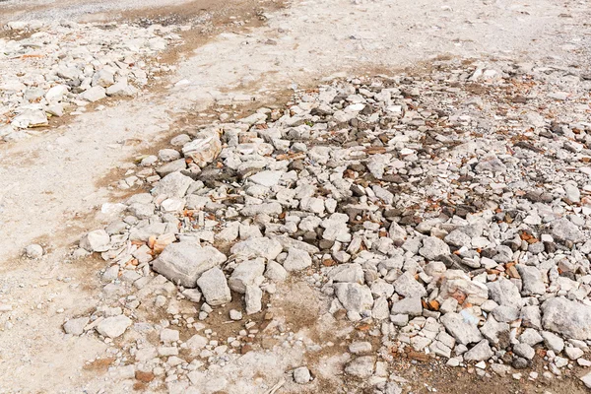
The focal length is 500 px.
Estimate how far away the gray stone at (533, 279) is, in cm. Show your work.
Endpoints: (531, 265), (531, 295)
True size ~ 23.8 cm
Size in pixels = 295 - 265 = 30 px
Depth = focal length * true size / size in pixels = 500 * 23.8 / 30 = 396.7 cm
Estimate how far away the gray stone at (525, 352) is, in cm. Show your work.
Endpoints: (513, 346), (534, 355)
True size ~ 16.6 cm
Size in pixels = sqrt((534 - 513)**2 + (355 - 346)**2) = 23 px
Depth = focal length * true size / size in pixels = 500 * 16.6 / 23 = 360.9 cm
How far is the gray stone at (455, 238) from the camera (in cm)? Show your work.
Endpoints: (445, 236), (470, 242)
True size ~ 24.2 cm
Size in pixels = sqrt((470 - 445)**2 + (242 - 236)**2) = 26 px
Depth = focal length * true size / size in pixels = 500 * 24.2 / 26 = 465.4 cm
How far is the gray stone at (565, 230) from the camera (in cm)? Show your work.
Endpoints: (550, 229), (584, 236)
True size ~ 31.1 cm
Size in pixels = sqrt((584 - 550)**2 + (236 - 229)**2) = 35 px
Depth = focal length * true size / size in pixels = 500 * 31.1 / 35 = 444.3 cm
